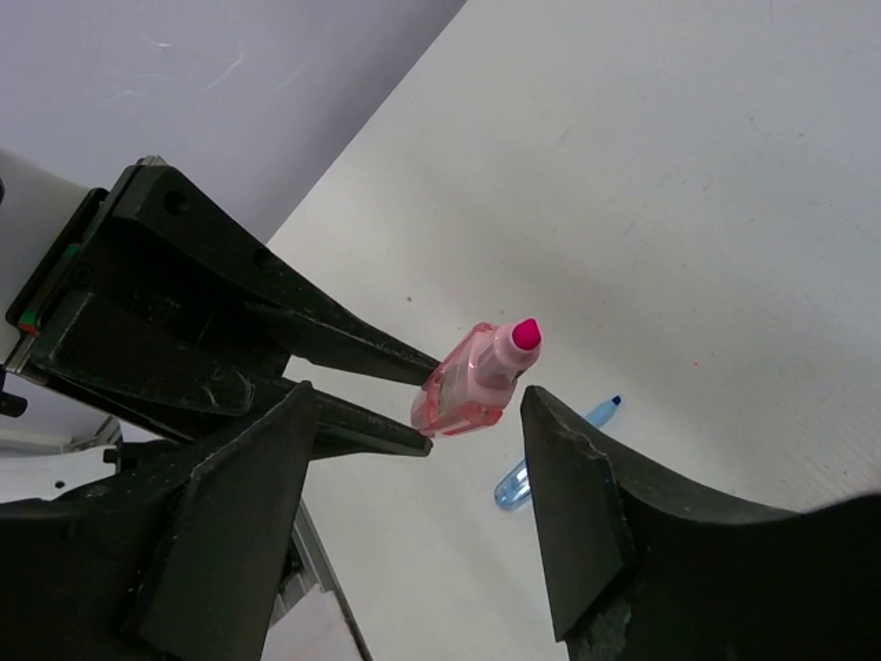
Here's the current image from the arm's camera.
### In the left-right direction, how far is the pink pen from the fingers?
right 1.2 centimeters

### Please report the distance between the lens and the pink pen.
approx. 13.2 centimeters

